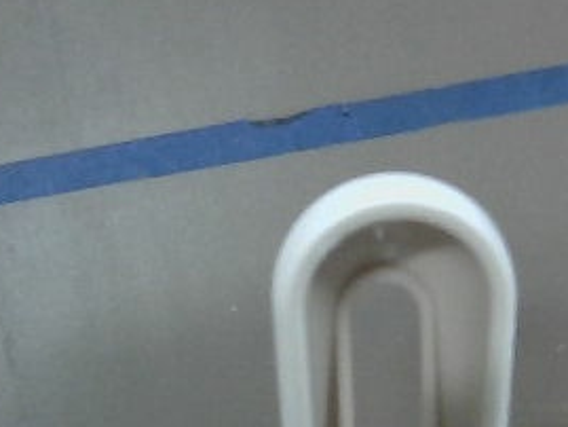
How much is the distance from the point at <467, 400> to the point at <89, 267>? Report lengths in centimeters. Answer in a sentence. The distance separating the point at <467, 400> and the point at <89, 267> is roughly 13.4 centimetres.
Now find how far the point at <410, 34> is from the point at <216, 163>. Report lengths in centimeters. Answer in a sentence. The point at <216, 163> and the point at <410, 34> are 5.9 centimetres apart.
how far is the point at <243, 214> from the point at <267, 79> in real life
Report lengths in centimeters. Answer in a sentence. The distance separating the point at <267, 79> and the point at <243, 214> is roughly 3.5 centimetres.
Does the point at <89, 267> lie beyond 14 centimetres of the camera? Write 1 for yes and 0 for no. 1
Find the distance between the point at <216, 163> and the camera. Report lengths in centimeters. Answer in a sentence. In this image, the depth of the point at <216, 163> is roughly 25.2 centimetres.
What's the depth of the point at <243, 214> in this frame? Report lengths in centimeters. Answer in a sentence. The range from the camera to the point at <243, 214> is 25.1 centimetres.
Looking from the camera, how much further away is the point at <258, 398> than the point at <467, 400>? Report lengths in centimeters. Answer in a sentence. The additional distance from the camera to the point at <258, 398>, beyond the point at <467, 400>, is 10.4 centimetres.
